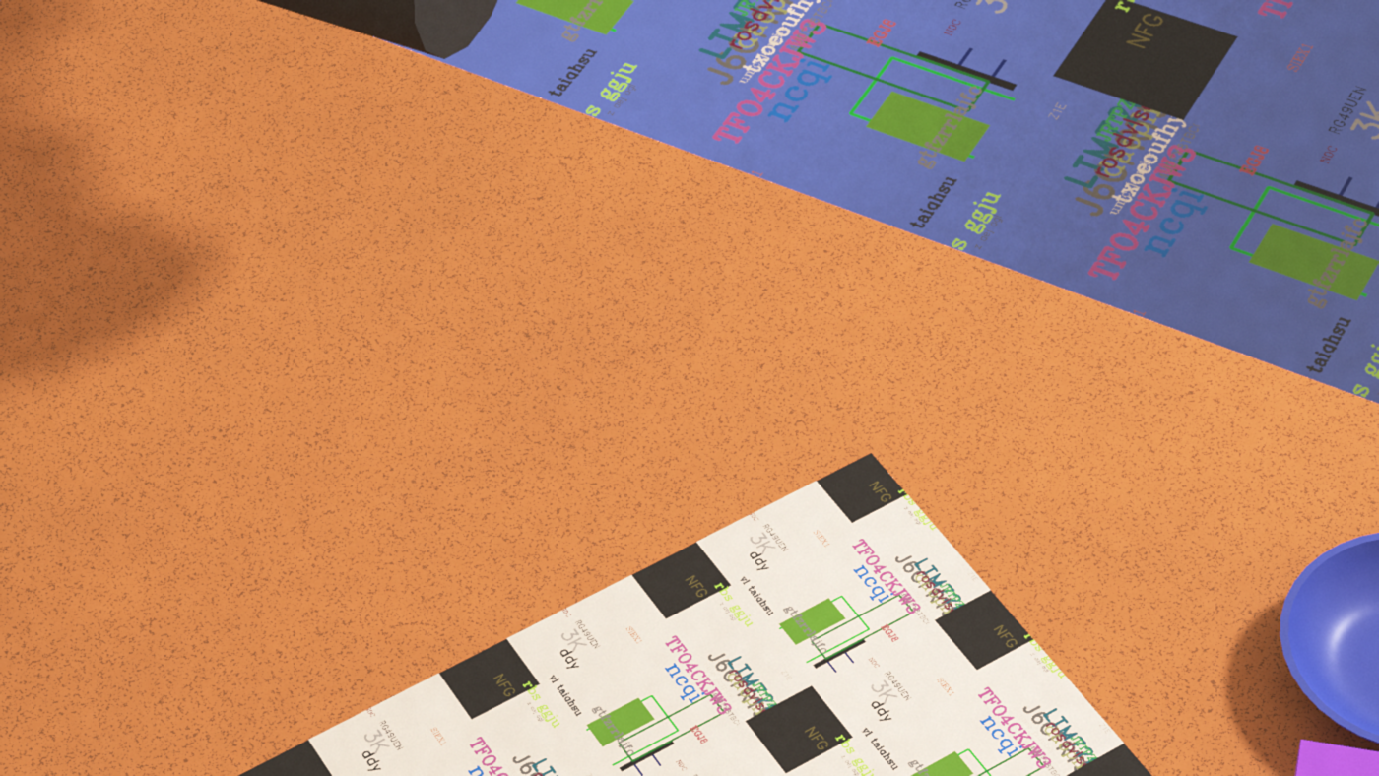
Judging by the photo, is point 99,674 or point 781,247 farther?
point 781,247

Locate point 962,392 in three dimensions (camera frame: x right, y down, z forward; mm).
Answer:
(108, 2, 1285)

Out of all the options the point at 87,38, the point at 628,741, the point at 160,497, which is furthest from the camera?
the point at 87,38

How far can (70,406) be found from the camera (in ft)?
4.271

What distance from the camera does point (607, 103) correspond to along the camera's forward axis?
2.487 metres

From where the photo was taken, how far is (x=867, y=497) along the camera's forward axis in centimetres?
125.1

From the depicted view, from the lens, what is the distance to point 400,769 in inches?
46.38

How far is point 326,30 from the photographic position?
1442 mm

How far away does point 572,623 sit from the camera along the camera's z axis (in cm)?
121.8

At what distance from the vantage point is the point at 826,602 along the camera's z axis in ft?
4.000

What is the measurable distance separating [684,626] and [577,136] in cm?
26.8

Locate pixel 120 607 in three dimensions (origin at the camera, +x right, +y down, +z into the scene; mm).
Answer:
(-216, 83, 1234)

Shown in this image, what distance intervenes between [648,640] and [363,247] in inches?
9.46

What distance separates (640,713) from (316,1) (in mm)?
297

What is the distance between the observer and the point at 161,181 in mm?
1384

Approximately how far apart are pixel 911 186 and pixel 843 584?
3.986ft

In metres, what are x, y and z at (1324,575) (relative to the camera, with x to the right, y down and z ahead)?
(0.233, 0.069, 1.195)

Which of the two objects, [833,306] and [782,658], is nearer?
[782,658]

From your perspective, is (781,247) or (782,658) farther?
(781,247)

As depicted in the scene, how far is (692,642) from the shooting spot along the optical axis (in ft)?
3.968

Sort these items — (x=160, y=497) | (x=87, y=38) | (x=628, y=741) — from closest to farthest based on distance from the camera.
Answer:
(x=628, y=741)
(x=160, y=497)
(x=87, y=38)

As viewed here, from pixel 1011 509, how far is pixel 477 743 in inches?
8.87

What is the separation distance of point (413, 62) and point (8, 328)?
0.218 m
